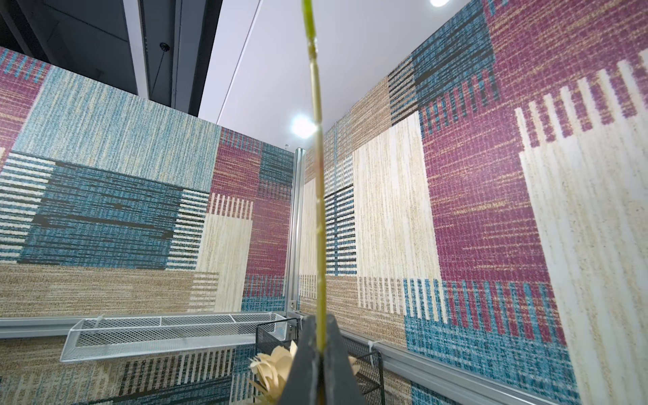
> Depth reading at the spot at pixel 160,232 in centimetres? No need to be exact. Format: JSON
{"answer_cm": 61}
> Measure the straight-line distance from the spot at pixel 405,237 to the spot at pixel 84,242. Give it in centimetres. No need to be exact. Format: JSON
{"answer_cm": 71}
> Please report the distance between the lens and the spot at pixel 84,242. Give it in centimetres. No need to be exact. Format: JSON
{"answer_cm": 52}
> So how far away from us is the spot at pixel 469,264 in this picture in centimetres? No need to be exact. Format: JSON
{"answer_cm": 34}
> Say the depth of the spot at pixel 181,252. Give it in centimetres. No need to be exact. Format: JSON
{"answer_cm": 63}
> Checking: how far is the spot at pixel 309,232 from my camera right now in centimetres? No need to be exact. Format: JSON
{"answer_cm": 75}
